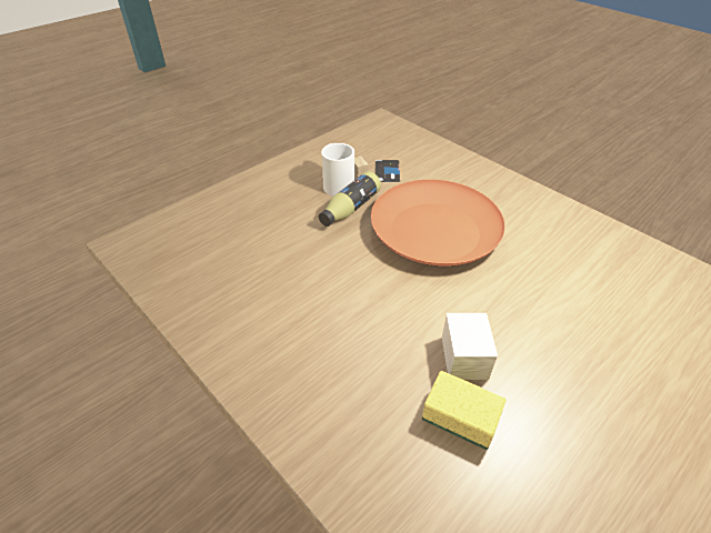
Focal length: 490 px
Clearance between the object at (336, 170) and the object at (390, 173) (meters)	0.049
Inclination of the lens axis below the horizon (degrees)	44
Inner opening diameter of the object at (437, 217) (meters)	0.244
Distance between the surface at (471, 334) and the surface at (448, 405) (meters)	0.111
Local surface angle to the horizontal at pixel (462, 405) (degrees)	0
